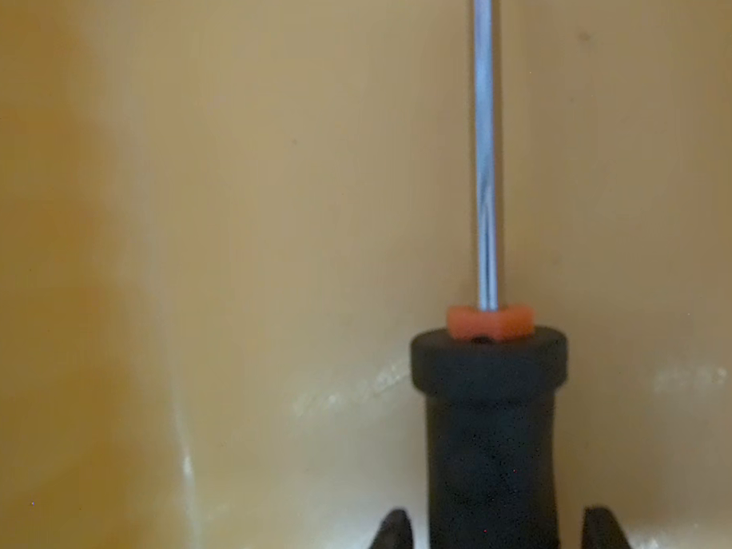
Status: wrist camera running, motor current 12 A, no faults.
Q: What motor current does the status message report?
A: The motor current is 12 A.
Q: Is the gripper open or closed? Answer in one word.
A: Open
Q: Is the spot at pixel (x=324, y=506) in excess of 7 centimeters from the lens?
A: Yes
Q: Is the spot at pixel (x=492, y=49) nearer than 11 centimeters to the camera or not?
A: Yes
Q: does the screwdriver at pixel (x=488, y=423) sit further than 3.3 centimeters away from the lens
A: Yes
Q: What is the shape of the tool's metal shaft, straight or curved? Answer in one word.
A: Straight
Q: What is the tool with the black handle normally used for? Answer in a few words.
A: Turning screws
